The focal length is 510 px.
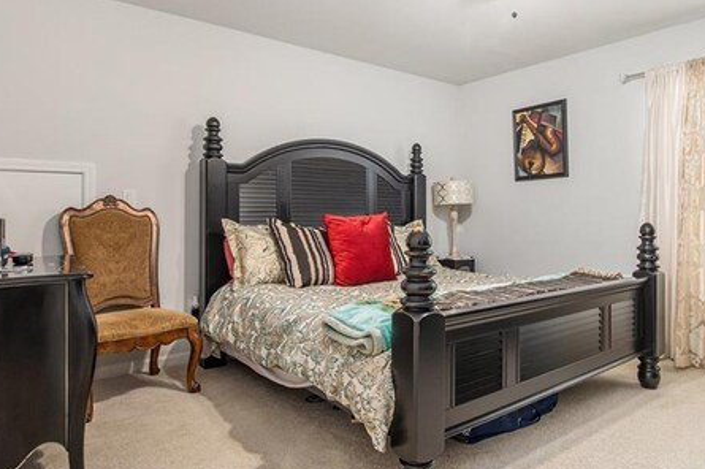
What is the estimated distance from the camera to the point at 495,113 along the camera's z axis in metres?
4.96

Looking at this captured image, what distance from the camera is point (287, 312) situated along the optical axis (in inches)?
107

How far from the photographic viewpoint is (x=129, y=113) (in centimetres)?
363

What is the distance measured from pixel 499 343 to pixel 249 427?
4.53 feet

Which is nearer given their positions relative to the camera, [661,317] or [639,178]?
[661,317]

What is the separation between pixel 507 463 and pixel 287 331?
1216 millimetres

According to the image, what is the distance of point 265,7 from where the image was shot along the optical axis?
3.53 meters

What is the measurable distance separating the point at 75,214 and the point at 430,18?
8.82 ft

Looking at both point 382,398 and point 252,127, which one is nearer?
point 382,398

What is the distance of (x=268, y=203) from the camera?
4027 millimetres

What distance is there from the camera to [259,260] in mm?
3489

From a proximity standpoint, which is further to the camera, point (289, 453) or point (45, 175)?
point (45, 175)

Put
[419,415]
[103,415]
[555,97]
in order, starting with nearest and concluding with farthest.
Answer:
[419,415], [103,415], [555,97]

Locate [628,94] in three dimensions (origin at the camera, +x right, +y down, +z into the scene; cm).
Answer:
(222, -113, 386)

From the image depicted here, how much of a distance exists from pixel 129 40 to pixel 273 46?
106 cm

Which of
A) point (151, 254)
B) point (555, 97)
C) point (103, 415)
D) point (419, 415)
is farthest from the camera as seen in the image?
point (555, 97)

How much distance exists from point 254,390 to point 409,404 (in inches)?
65.7

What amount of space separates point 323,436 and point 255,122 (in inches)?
99.9

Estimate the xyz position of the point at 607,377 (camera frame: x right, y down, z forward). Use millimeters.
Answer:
(1731, 973, 3273)

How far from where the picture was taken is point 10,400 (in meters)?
1.88

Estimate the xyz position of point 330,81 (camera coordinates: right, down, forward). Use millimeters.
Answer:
(-179, -1338, 4486)

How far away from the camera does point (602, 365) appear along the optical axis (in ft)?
8.89

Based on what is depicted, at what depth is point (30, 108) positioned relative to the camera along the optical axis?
3.33 metres
